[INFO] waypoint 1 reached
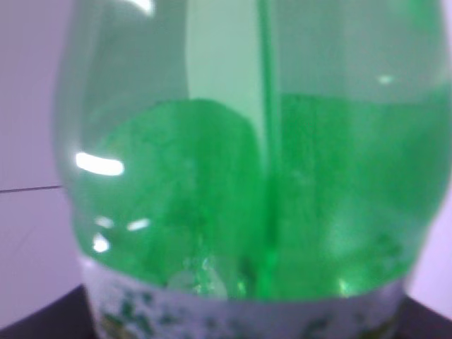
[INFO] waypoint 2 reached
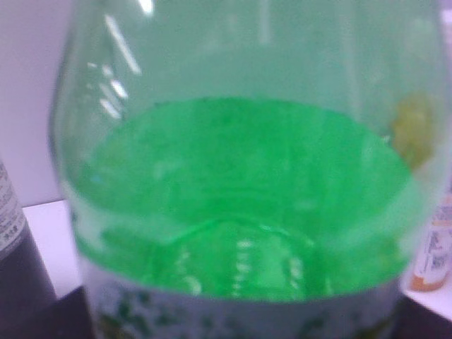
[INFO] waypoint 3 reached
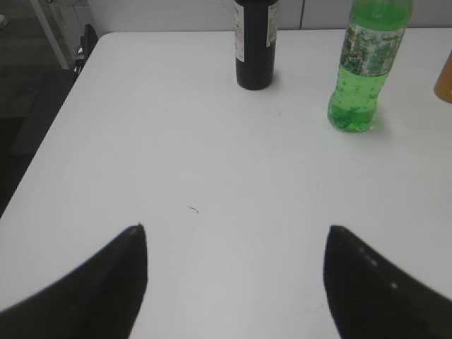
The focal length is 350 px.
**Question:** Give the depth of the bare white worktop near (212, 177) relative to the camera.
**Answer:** 403 mm.

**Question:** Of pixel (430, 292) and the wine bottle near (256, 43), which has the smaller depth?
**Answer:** Pixel (430, 292).

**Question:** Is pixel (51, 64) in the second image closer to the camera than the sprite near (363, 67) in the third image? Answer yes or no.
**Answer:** Yes.

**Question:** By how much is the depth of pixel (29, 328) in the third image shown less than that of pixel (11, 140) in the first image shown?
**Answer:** 300 mm.

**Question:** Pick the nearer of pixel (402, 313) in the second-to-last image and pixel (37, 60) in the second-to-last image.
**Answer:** Pixel (402, 313) in the second-to-last image.

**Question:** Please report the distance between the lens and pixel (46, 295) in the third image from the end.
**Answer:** 409 mm.

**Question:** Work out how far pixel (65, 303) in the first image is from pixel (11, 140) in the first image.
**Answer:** 350 mm.

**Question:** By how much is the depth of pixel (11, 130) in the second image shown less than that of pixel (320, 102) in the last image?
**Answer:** 158 mm.

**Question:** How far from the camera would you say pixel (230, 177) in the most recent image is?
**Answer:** 403 mm.

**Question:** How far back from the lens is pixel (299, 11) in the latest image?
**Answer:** 608 mm.

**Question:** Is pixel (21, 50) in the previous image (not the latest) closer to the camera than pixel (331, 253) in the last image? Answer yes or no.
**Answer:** No.

